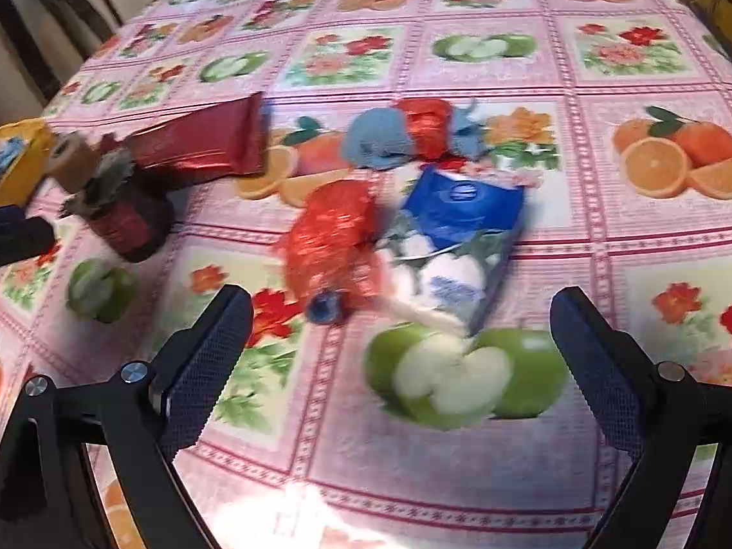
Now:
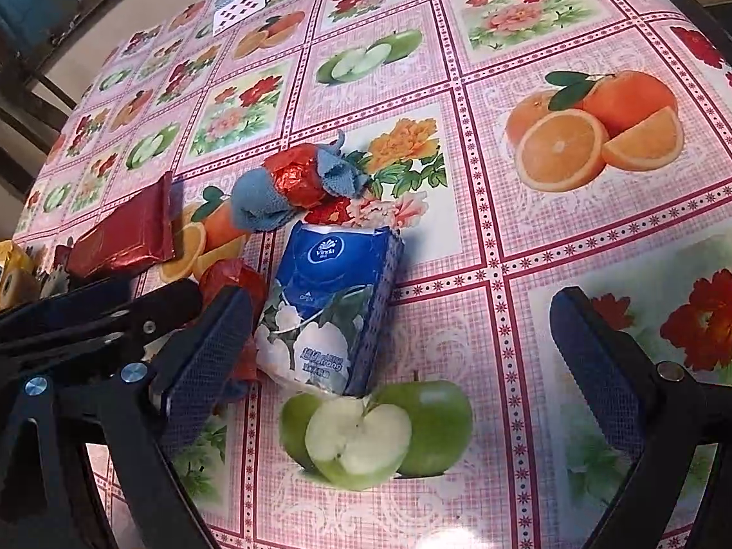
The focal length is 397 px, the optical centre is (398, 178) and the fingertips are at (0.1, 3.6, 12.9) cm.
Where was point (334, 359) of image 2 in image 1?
[470, 289]
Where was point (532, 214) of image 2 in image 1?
[631, 209]
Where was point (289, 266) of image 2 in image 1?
[421, 200]
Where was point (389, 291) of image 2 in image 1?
[509, 245]
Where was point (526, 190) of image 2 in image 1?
[627, 190]
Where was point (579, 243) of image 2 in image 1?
[666, 240]
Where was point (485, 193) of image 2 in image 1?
[593, 184]
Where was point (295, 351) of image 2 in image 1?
[423, 278]
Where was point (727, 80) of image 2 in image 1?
out of view
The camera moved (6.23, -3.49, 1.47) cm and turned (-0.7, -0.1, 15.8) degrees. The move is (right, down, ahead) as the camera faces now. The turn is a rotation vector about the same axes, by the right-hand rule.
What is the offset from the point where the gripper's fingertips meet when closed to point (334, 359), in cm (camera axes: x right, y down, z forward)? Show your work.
Match in image 1: (470, 289)
Lens distortion: large, but it mostly cancels out here
Corrected for the turn = (470, 289) rotated by (0.7, 0.1, -15.8) degrees = (497, 260)
Shift in x = 497 - 334 = 163 px
Pixels from centre = 497 - 398 = 99 px
Depth = (focal length * move right - pixels from centre * move ahead) / shift = (397 * 6.23 - 99 * 1.47) / 163 = (2473.31 - 145.53) / 163 = 2327.78 / 163 = 14.3 cm
Right of the camera ≈ -2.5 cm
Down from the camera ≈ 7.2 cm
Offset = (right, down, depth) - fingertips = (-2.5, 7.2, 14.3) - (0.1, 3.6, 12.9) = (-2.6, 3.6, 1.4) cm
Would closing now pinch that exact spot? no
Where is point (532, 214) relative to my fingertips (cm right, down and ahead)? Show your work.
Match in image 1: (631, 209)
Lens distortion: too large to triangulate
Estimated depth ≈ 16.5 cm
Right of the camera ≈ 5.8 cm
Down from the camera ≈ 1.6 cm
Offset = (right, down, depth) - fingertips = (5.8, 1.6, 16.5) - (0.1, 3.6, 12.9) = (5.7, -2.0, 3.6) cm
Would closing now pinch that exact spot? no
